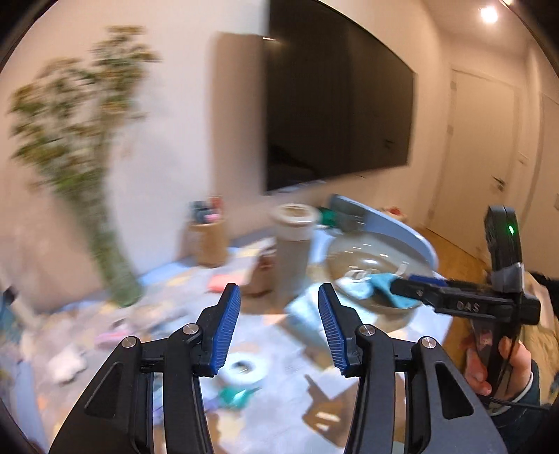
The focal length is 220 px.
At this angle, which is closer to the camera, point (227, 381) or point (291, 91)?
point (227, 381)

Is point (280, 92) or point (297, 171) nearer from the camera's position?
point (280, 92)

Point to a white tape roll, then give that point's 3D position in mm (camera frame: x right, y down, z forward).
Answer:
[245,367], at (-51, 215, 292)

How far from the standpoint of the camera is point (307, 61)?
0.40 meters

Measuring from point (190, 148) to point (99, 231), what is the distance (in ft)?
0.88

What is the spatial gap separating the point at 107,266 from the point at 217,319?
42.3 centimetres

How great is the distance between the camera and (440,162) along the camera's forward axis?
195.5 centimetres

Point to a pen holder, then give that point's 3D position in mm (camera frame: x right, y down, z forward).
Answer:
(206, 241), at (-158, 20, 463)

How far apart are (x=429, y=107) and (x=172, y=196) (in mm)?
1964

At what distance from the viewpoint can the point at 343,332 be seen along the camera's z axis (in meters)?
0.08

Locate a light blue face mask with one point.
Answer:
(353,290)

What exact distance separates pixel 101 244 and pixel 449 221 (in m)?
3.20

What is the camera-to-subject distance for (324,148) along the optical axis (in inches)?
21.79

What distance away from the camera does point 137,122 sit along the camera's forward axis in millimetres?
325

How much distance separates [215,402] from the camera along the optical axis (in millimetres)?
233

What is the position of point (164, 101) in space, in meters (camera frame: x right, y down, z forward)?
(-0.235, -0.273, 0.342)

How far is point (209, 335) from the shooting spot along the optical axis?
0.245ft

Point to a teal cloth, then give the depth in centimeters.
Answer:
(379,281), 42.6 centimeters

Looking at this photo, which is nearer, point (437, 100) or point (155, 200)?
point (155, 200)

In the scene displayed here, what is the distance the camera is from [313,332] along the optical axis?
30.8 cm

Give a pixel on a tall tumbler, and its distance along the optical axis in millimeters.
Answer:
(293,241), 311 millimeters

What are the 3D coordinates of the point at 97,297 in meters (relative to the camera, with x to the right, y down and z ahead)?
(-0.442, 0.160, 0.374)

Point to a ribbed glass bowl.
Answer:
(381, 255)
